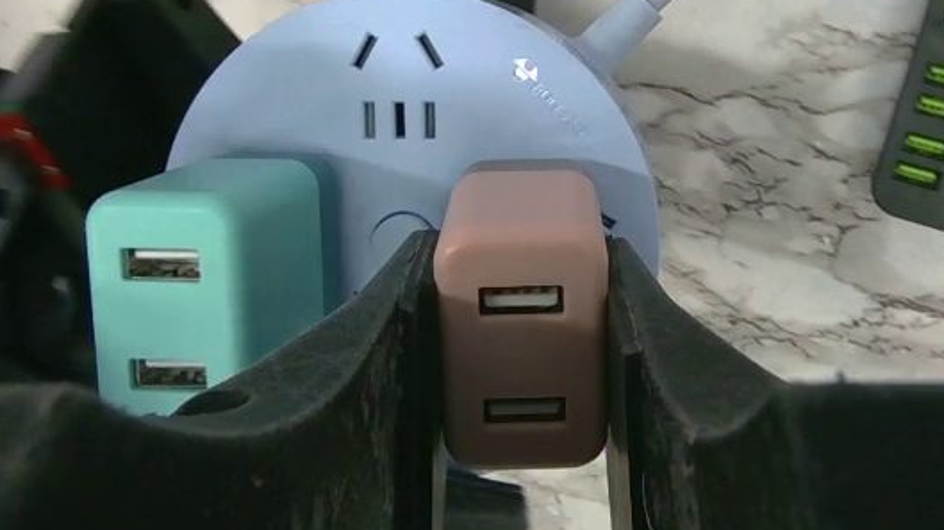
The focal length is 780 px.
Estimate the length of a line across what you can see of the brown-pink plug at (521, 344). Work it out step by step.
Real span ~ 4.8 cm
Edges: (521, 172), (521, 466)
Span in pixels = 466 - 172 = 294 px
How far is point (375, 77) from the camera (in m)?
0.156
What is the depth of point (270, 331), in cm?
12.8
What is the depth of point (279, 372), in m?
0.083
